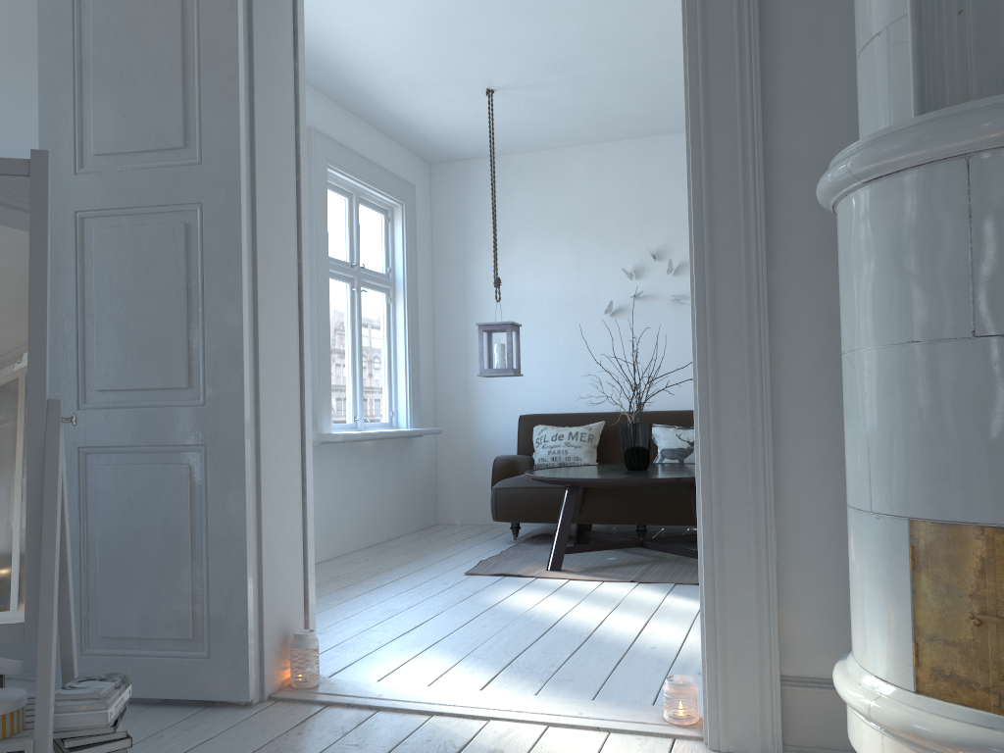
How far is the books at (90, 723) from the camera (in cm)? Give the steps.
Opposite edges: (54, 727), (123, 716)
Actual size ≈ 16.3 cm
Size in the image = √((123 - 54)² + (727 - 716)²) = 70 px
Focal length ≈ 870 px
Distance from the camera = focal length × actual size / size in the image = 870 × 16.3 / 70 = 202.6 cm
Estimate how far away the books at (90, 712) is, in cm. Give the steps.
Opposite edges: (55, 703), (129, 698)
Actual size ≈ 17.1 cm
Size in the image = √((129 - 55)² + (703 - 698)²) = 74 px
Distance from the camera = focal length × actual size / size in the image = 870 × 17.1 / 74 = 201.0 cm
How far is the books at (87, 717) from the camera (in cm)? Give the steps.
Opposite edges: (54, 729), (125, 708)
Actual size ≈ 17.1 cm
Size in the image = √((125 - 54)² + (729 - 708)²) = 74 px
Distance from the camera = focal length × actual size / size in the image = 870 × 17.1 / 74 = 201.0 cm
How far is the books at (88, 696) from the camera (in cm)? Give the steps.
Opposite edges: (54, 695), (129, 687)
Actual size ≈ 17.4 cm
Size in the image = √((129 - 54)² + (695 - 687)²) = 75 px
Distance from the camera = focal length × actual size / size in the image = 870 × 17.4 / 75 = 201.8 cm
